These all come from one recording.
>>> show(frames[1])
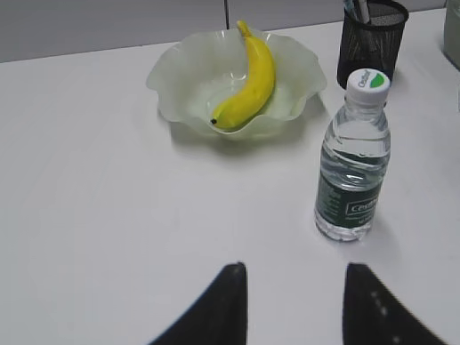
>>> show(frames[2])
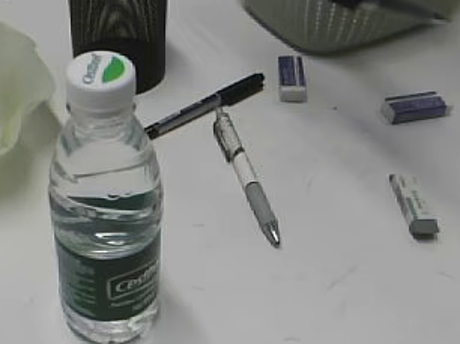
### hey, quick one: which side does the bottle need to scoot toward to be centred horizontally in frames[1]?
left

